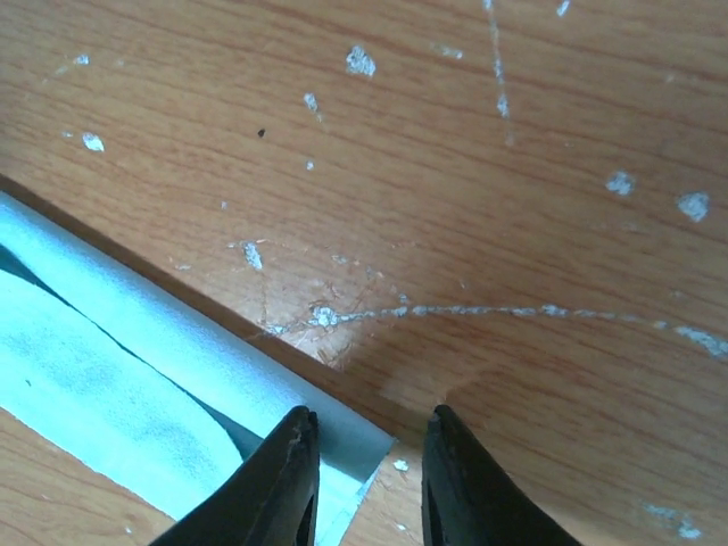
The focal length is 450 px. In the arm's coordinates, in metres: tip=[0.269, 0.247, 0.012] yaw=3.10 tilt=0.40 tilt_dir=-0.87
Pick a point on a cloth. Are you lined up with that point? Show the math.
Cloth: pixel (135, 374)
Where the gripper would land: (370, 421)
Offset right in the image: about -0.062 m
Offset up in the image: about 0.003 m
Image right, in the arm's axes = (cos(yaw), sin(yaw)) = (cos(3.10), sin(3.10)) = (-0.999, 0.042)
Image up, in the arm's axes = (-sin(yaw), cos(yaw)) = (-0.042, -0.999)
Move = offset right * image right + offset up * image up = -0.062 * (-0.999, 0.042) + 0.003 * (-0.042, -0.999) = (0.062, -0.006) m
Goal = tip + move = (0.269, 0.247) + (0.062, -0.006) = (0.331, 0.241) m
Distance to move = sqrt(0.062^2 + (-0.006)^2) = 0.062 m
Lined up (within 0.02 m)? 0.062 >= 0.02, so no
